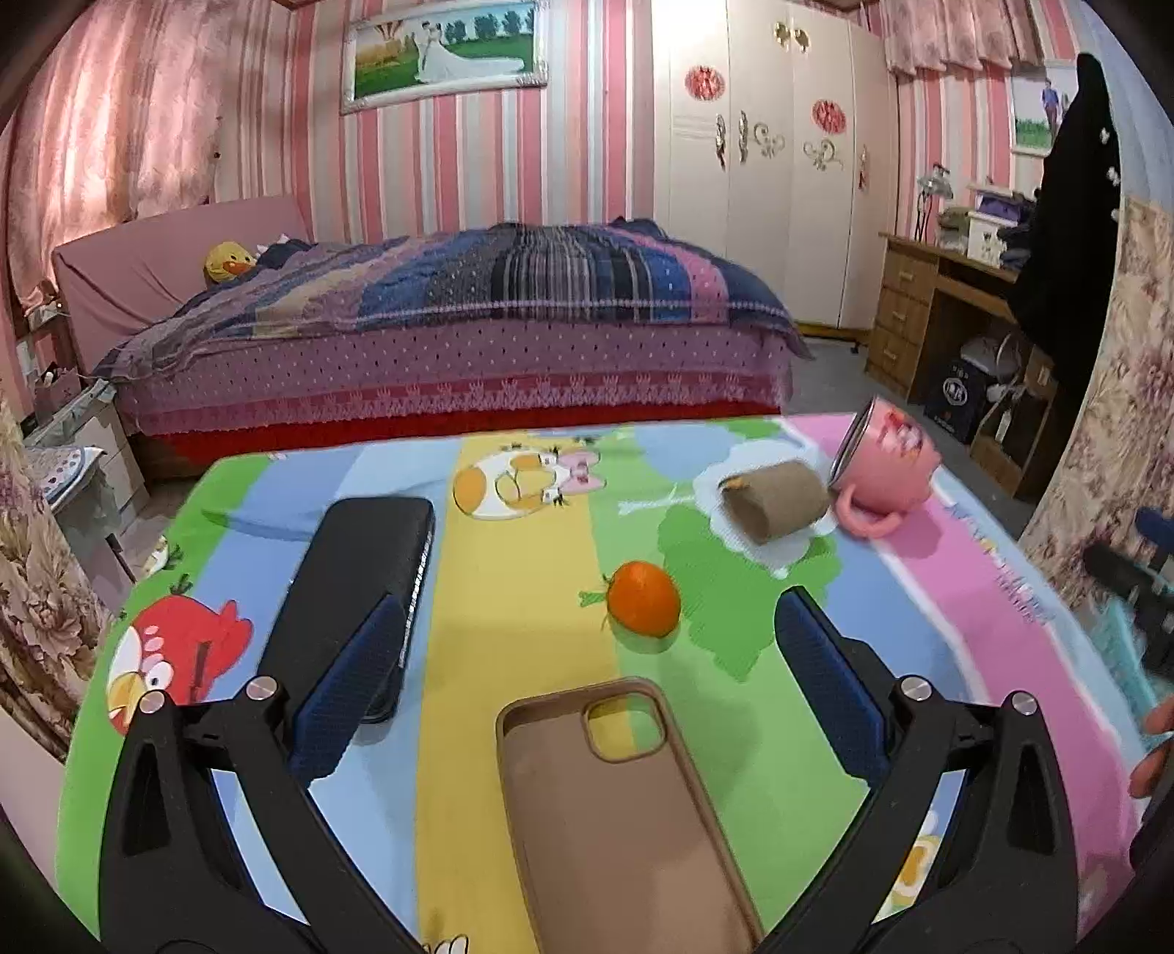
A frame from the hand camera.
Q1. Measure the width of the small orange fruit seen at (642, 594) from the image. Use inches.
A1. 1.5

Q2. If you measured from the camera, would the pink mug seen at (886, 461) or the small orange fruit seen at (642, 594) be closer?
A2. small orange fruit

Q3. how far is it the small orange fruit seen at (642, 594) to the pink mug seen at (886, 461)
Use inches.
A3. 7.6

